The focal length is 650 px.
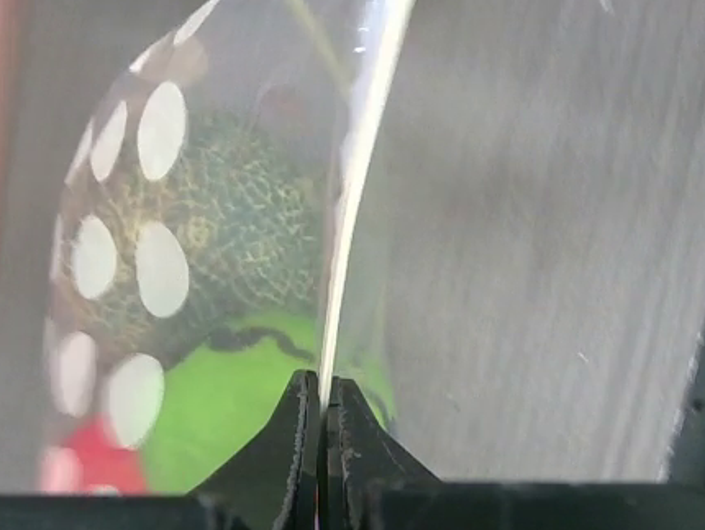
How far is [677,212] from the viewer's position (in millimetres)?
346

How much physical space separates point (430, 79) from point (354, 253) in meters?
0.103

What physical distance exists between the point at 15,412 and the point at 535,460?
0.918 ft

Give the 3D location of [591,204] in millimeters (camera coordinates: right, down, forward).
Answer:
(127, -32, 347)

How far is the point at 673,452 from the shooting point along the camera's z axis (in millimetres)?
345

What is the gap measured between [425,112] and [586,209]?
0.100 meters

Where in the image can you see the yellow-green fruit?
(233, 250)

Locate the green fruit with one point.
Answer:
(217, 406)

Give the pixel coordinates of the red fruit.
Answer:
[94, 463]

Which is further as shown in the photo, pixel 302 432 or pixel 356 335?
pixel 356 335

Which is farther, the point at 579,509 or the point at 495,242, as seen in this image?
the point at 495,242

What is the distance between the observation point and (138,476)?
0.189 metres

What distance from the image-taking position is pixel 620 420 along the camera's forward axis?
0.334m

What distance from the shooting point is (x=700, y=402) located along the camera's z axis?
351 mm

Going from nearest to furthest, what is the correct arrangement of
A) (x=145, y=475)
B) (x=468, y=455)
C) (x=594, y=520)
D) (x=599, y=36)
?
(x=594, y=520), (x=145, y=475), (x=468, y=455), (x=599, y=36)

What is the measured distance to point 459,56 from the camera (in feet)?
1.173

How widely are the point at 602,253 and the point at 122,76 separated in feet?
0.912

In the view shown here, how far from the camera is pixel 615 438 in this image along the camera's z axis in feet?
1.092

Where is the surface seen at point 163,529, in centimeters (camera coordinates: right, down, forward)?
(-1.0, 1.4, 3.2)

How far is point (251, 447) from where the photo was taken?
9.8 cm
